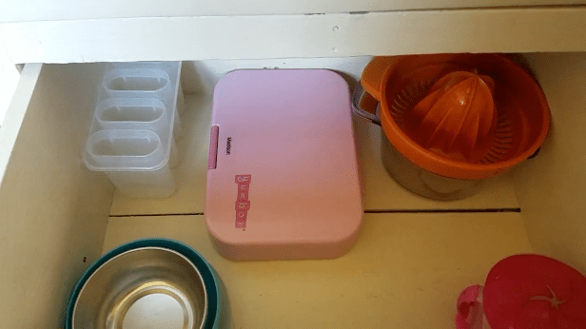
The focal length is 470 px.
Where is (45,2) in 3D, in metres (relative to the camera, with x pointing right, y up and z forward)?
(-0.19, 0.13, 0.37)

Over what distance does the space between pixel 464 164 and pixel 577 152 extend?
117 millimetres

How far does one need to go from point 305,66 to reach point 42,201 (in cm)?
38

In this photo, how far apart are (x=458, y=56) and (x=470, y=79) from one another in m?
0.07

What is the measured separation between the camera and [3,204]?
39cm

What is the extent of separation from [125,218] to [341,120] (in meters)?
0.31

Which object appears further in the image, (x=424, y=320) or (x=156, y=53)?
(x=424, y=320)

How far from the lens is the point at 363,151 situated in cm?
65

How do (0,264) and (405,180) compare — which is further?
(405,180)

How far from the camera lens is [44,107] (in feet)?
1.49

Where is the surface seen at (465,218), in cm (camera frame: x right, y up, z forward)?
(22, -7, 60)

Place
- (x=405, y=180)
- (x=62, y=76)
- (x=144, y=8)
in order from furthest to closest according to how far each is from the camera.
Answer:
(x=405, y=180), (x=62, y=76), (x=144, y=8)

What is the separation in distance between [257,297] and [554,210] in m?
0.35

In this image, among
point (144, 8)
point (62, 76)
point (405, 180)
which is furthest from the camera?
point (405, 180)

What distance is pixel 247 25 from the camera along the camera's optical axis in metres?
0.39

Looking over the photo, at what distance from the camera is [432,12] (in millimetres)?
385

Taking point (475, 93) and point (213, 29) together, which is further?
point (475, 93)

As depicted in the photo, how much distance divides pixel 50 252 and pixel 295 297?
0.26 meters

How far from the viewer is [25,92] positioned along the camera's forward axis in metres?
0.44

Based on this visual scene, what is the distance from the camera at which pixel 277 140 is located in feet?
1.99

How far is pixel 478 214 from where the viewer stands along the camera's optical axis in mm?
606

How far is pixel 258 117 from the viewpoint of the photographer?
0.63 meters

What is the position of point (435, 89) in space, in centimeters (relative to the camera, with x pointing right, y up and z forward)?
(17, 9, 58)
